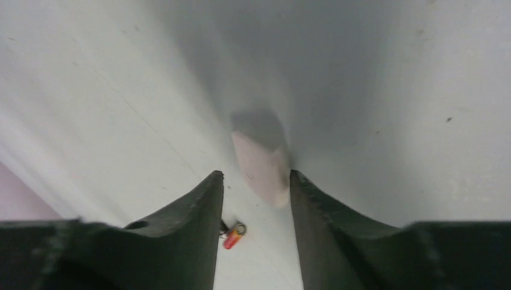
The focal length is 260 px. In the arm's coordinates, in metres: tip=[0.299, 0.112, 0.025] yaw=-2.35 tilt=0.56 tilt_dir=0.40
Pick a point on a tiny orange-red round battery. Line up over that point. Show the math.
Tiny orange-red round battery: at (238, 232)
Going straight down, the gripper lands at: (263, 168)
Offset right in the image ≈ -0.024 m
Offset up in the image ≈ -0.090 m
Image right, in the arm's axes = (cos(yaw), sin(yaw)) = (cos(-2.35), sin(-2.35)) = (-0.703, -0.711)
Image up, in the arm's axes = (-sin(yaw), cos(yaw)) = (0.711, -0.703)
Move = offset right × image right + offset up × image up = -0.024 × (-0.703, -0.711) + (-0.090) × (0.711, -0.703) = (-0.047, 0.080) m
Goal = tip + move = (0.299, 0.112) + (-0.047, 0.080) = (0.252, 0.192) m
Distance to move = √((-0.047)² + 0.080²) = 0.093 m
Lined up before the move (within 0.02 m)? 0.093 ≥ 0.02, so no
